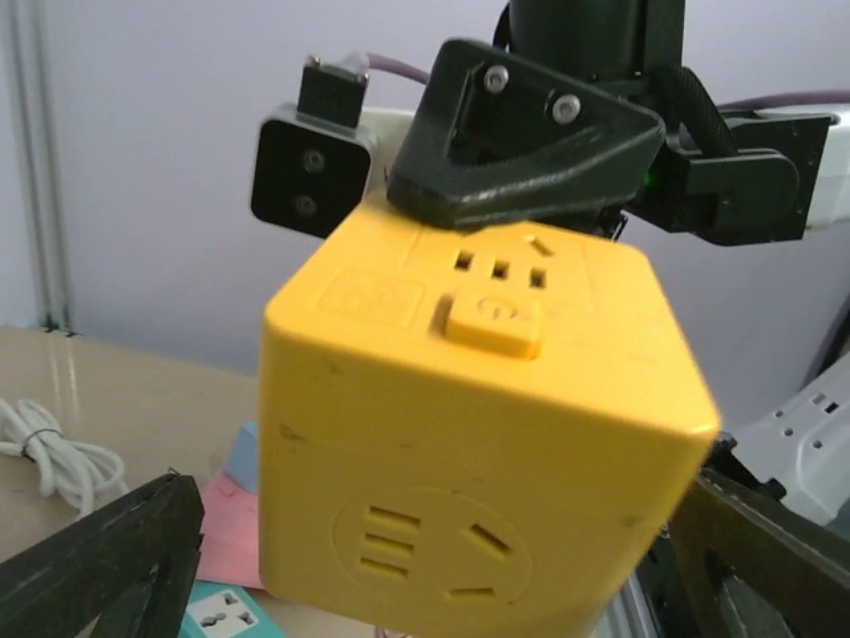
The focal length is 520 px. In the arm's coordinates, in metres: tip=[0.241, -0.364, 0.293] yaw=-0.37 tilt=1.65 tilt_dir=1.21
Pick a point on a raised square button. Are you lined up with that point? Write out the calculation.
Raised square button: pixel (494, 323)
Going straight down, the gripper lands at: (434, 504)
Error right in the image ≈ 0.001 m
Error up in the image ≈ -0.014 m, after correcting for the viewing angle (in raw pixels, the point is above the landing spot)
Image right, in the arm's axes = (cos(yaw), sin(yaw)) = (cos(-0.37), sin(-0.37)) = (0.932, -0.362)
Image up, in the arm's axes = (-sin(yaw), cos(yaw)) = (0.362, 0.932)
Move = error right × image right + error up × image up = 0.001 × (0.932, -0.362) + (-0.014) × (0.362, 0.932) = (-0.004, -0.013) m
Goal = tip + move = (0.241, -0.364) + (-0.004, -0.013) = (0.237, -0.377) m
Length of the move = √((-0.004)² + (-0.013)²) = 0.014 m
Lined up (within 0.02 m)? 0.014 < 0.02, so yes
